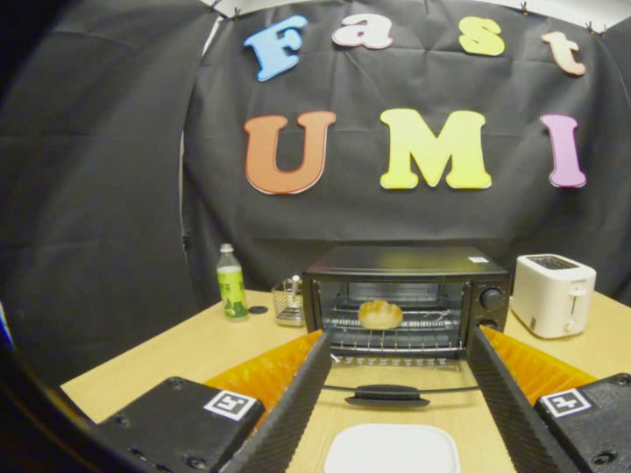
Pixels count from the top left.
**Question:** Depth reading at the point at column 387, row 165? (in inches)
**Answer:** Approximately 31.8 inches

**Question:** Camera-to-point at column 203, row 365 range? (in inches)
**Answer:** Approximately 17.6 inches

**Question:** What's the range from the camera to the point at column 529, row 297? (in inches)
**Answer:** Approximately 17.6 inches

**Question:** How much distance separates the camera from the point at column 527, row 95? (in inches)
**Answer:** Approximately 26.7 inches

**Question:** Work out whether the point at column 321, row 24 or the table at column 183, row 353 is the more distant one.
**Answer:** The point at column 321, row 24

**Question:** Say which is more distant from the camera: the point at column 322, row 302 or the point at column 491, row 73.
**Answer:** The point at column 491, row 73

**Question:** I need the actual distance from the table at column 183, row 353 to the point at column 322, row 302, not the on-screen one. (in inches)
**Answer:** Approximately 12.7 inches

**Question:** Distance, the point at column 387, row 165 to the point at column 529, row 297? (in inches)
**Answer:** Approximately 22.5 inches

